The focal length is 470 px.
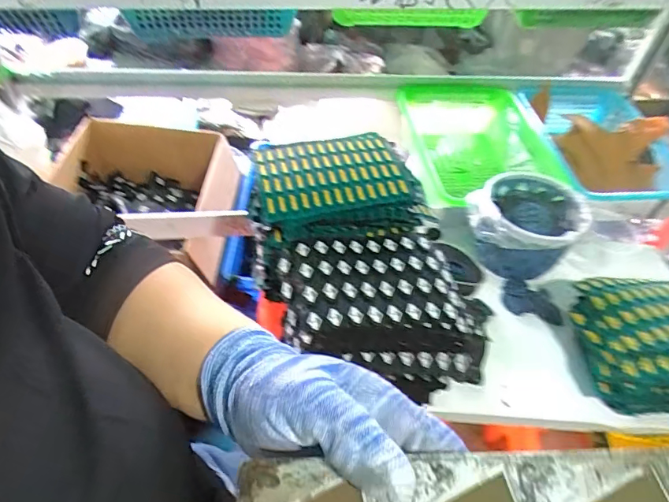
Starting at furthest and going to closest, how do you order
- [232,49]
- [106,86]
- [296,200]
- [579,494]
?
[232,49]
[106,86]
[296,200]
[579,494]

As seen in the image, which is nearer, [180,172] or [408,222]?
[408,222]

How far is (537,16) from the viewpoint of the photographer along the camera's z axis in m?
0.638

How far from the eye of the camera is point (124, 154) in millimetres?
1290

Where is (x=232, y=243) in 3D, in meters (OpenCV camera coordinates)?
(-0.185, -0.013, 0.850)

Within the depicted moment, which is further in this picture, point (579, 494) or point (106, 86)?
point (106, 86)

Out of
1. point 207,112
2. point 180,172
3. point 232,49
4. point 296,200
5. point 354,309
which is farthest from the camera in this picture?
point 232,49

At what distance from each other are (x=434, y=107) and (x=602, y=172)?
41.4cm

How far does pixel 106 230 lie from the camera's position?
0.336m

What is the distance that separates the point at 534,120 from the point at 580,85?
4.76 inches

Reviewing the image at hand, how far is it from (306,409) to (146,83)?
1.043 meters

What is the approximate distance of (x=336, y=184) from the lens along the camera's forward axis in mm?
627

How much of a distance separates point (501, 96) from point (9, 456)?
1.144m

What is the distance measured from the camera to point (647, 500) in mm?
186

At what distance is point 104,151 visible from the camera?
1.298 meters

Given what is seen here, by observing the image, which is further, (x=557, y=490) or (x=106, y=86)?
(x=106, y=86)

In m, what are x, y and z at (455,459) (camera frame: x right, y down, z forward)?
(0.052, 0.089, 0.200)

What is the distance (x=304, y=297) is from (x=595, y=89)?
976 mm

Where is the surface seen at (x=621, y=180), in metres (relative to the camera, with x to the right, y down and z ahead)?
(0.663, -0.164, 1.094)

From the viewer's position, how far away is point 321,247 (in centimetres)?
59.5

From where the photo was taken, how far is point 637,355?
63.1 cm

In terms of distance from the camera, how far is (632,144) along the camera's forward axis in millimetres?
1050

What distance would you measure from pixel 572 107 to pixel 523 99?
0.157 m
